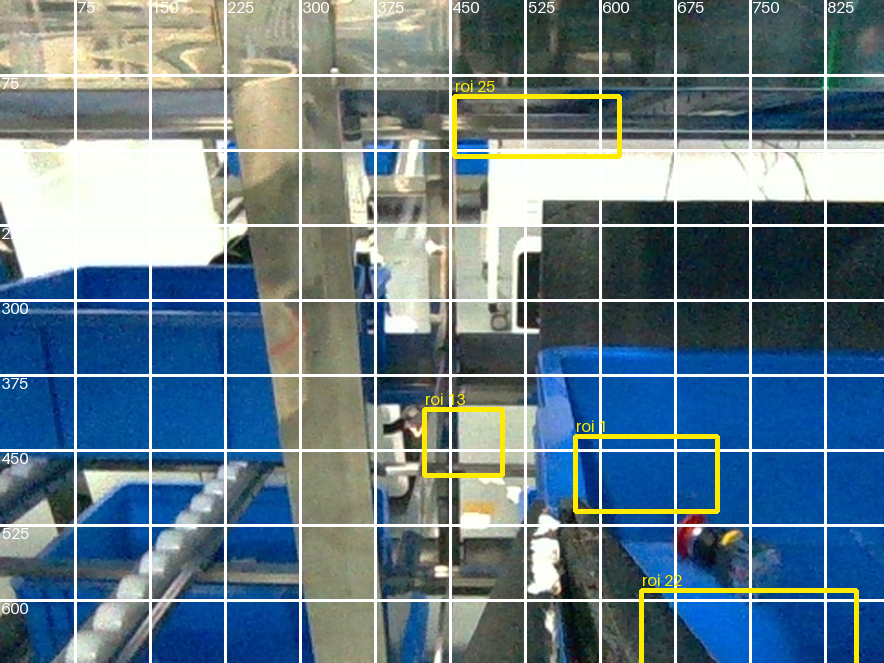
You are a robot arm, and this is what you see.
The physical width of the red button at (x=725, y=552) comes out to 3.9 cm.
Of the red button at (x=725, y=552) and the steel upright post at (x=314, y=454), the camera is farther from the red button.
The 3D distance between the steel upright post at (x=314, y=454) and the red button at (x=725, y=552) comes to 35.4 cm.
